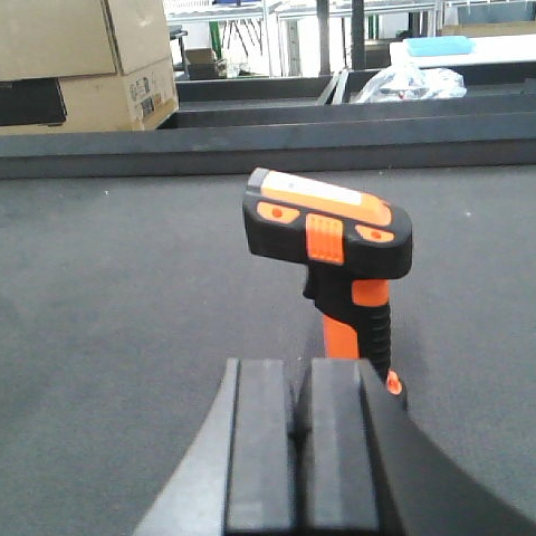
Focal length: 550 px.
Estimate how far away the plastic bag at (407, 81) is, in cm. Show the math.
Real size ≈ 27.1 cm
Edges: (366, 84), (461, 78)
Size in pixels = √((461 - 366)² + (84 - 78)²) = 95 px
Distance = focal length × real size / size in pixels = 550 × 27.1 / 95 = 156.9 cm
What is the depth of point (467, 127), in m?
0.845
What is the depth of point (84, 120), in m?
0.961
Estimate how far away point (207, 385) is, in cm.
46.1
